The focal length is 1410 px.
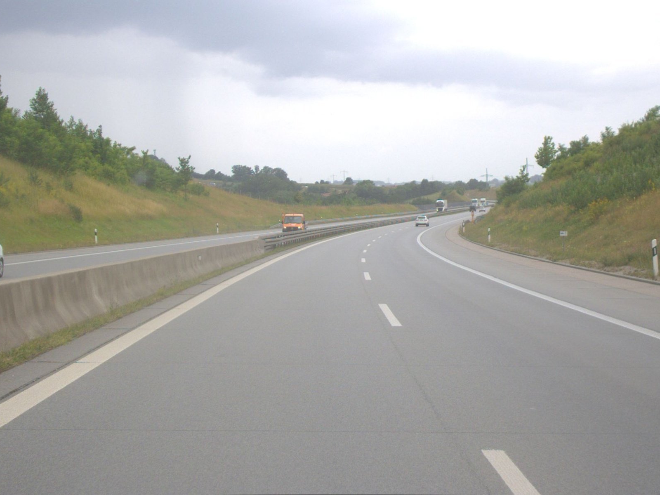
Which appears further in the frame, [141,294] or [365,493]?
[141,294]

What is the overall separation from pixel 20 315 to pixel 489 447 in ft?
27.9

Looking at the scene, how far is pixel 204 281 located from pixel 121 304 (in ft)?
35.7

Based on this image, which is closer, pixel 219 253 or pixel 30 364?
pixel 30 364

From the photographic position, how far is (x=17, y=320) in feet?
54.6

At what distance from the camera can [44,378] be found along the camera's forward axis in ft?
44.9

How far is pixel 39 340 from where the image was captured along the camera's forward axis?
16.9m

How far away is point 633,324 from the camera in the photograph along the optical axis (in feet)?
73.0

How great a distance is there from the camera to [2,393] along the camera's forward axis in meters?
12.5

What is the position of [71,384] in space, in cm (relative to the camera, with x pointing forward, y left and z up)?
(1331, 244, -128)

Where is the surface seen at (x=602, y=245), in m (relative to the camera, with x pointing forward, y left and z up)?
(59.22, -11.43, 0.09)

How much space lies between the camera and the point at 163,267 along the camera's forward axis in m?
30.2

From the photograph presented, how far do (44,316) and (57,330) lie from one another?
360 millimetres

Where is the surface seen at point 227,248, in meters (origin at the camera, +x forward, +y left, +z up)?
(45.59, 3.29, -0.05)

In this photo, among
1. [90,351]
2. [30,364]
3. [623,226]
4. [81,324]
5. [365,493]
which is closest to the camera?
[365,493]

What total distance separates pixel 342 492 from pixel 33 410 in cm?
417

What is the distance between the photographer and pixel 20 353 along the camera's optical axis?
50.6ft

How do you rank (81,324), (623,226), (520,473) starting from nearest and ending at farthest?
(520,473), (81,324), (623,226)

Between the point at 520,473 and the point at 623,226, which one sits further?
the point at 623,226

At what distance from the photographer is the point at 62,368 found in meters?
14.7

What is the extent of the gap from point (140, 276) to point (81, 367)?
1205cm

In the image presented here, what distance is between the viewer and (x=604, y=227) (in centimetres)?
6915

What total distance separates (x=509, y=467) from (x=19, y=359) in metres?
7.59
